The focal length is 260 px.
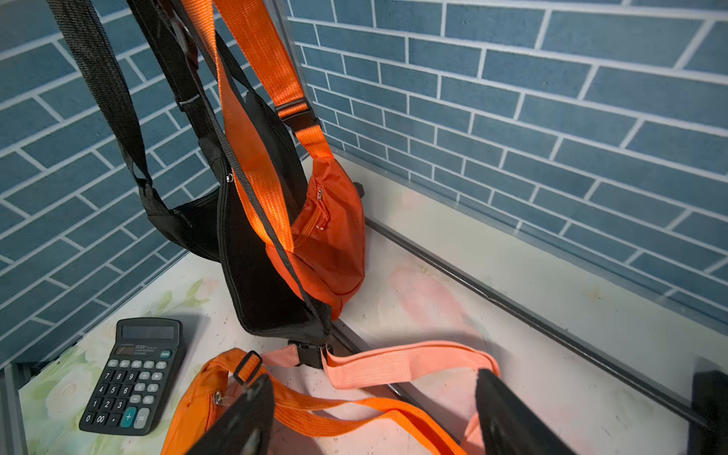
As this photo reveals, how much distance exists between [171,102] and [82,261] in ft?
1.01

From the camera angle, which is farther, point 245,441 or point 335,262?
point 335,262

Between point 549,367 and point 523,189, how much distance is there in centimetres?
25.2

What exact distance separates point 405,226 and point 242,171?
0.35m

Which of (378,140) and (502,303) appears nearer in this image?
(502,303)

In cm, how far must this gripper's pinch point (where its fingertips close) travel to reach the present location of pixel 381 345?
30.3

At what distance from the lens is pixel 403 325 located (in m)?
0.39

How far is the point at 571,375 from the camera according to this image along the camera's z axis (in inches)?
13.04

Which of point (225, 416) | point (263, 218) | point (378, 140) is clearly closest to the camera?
point (225, 416)

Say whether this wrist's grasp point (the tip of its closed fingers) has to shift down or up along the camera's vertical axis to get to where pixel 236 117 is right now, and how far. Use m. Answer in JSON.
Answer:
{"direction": "up", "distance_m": 0.136}

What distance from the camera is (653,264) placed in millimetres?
367

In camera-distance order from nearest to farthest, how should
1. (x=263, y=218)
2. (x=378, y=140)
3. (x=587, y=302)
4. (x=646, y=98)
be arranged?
(x=263, y=218)
(x=646, y=98)
(x=587, y=302)
(x=378, y=140)

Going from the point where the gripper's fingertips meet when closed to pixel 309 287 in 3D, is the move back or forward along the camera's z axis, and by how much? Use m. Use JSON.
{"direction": "forward", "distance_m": 0.164}

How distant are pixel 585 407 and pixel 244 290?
43.1 cm

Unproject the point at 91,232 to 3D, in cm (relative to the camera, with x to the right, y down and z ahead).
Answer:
(-48.7, -0.5, 44.8)

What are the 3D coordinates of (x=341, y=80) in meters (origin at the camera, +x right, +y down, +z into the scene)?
(-0.054, -0.303, 0.536)

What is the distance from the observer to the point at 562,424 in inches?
11.98

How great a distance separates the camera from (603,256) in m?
0.41

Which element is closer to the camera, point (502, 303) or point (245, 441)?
point (245, 441)

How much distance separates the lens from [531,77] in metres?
0.32

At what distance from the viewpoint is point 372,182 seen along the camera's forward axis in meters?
0.58

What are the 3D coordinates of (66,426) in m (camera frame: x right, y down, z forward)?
(-0.443, 0.260, 0.374)

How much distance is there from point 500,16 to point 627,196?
0.885 feet

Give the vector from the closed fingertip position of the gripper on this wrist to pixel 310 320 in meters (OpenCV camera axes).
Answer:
(-0.060, 0.033, 0.173)

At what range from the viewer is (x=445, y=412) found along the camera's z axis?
0.32 metres

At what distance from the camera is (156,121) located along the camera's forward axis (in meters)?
0.45

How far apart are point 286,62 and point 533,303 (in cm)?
45.3
